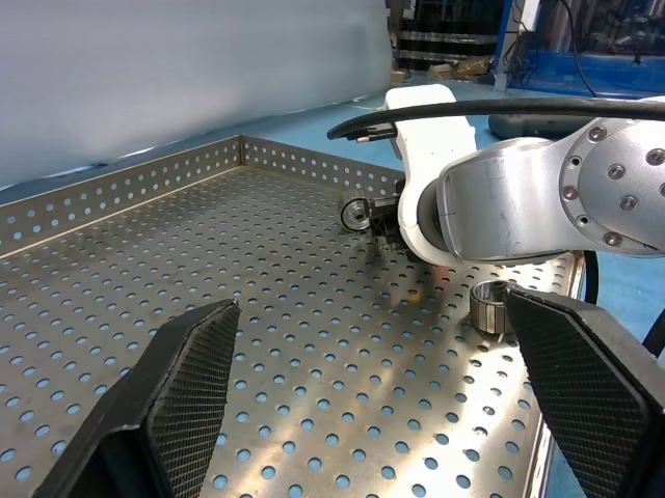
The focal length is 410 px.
Prompt: point 98,247 vs point 22,420, which is further away
Response: point 98,247

Prompt: Please report the distance between the lens and point 440,270.
Response: approximately 0.319 metres

Prompt: quick check: point 618,120 or point 556,269 closer to cam?
Response: point 618,120

Prompt: depth from camera for point 468,465
Response: approximately 0.188 metres

Prompt: Can you tell how far point 243,120 is from the camera?
Response: approximately 0.714 metres

Prompt: Find the real distance, not the image one, between point 556,269 and point 618,120.
Response: approximately 0.191 metres

Prompt: what's the real distance point 243,120 to point 440,270
Response: approximately 0.521 metres

